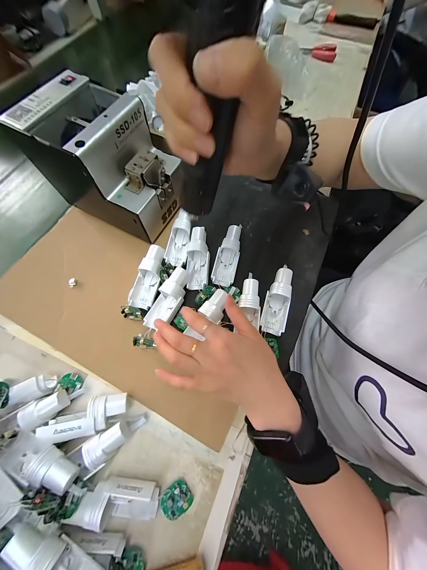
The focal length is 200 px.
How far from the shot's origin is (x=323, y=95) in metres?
0.506

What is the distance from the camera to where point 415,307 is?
19.2cm

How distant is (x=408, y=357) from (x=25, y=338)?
0.472 metres

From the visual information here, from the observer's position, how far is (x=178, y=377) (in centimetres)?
21.5

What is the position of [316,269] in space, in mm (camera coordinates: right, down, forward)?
(169, -26, 328)

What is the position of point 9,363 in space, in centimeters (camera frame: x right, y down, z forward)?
(-28.8, 11.0, 28.3)

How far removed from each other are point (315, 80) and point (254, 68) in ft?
2.108

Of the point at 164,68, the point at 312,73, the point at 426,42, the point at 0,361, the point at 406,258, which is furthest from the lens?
the point at 426,42

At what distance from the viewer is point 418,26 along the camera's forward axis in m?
0.776

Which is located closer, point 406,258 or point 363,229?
point 406,258

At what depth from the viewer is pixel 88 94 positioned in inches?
11.18

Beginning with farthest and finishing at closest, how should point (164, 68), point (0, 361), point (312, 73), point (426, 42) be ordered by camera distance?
point (426, 42) > point (312, 73) > point (0, 361) > point (164, 68)

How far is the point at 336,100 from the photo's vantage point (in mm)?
502

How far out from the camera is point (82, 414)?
256 millimetres

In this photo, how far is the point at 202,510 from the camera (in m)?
0.231

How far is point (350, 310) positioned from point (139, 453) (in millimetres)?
329

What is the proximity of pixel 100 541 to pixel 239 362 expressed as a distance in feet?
0.767

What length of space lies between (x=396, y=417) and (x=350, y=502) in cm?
10.8

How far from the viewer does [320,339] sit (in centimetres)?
33.3

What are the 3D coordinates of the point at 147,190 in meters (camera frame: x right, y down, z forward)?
(-0.096, -0.137, 0.293)

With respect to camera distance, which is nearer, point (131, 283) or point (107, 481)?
point (107, 481)

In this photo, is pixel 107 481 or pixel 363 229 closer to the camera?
pixel 107 481

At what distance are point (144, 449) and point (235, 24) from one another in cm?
41.4
